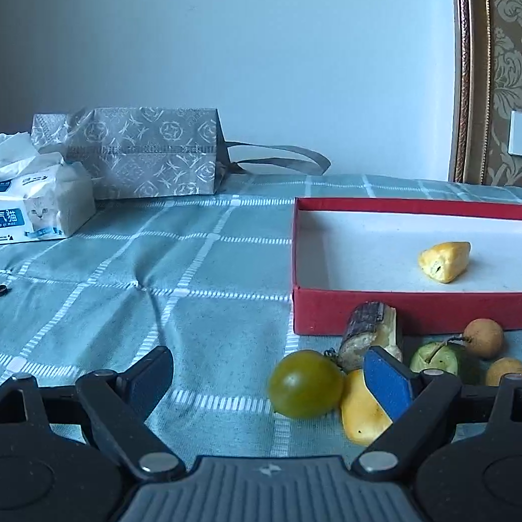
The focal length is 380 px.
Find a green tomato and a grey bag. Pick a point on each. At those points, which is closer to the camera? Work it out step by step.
Green tomato: pixel (306, 389), depth: about 16.2 cm
Grey bag: pixel (143, 154), depth: about 47.2 cm
Depths: 16.2 < 47.2
Closer: green tomato
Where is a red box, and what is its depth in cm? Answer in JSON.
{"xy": [463, 309], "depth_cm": 21.1}
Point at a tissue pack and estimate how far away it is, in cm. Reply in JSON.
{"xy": [28, 209], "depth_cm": 35.7}
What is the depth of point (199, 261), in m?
0.33
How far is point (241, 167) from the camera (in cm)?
59.2
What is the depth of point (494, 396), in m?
0.08
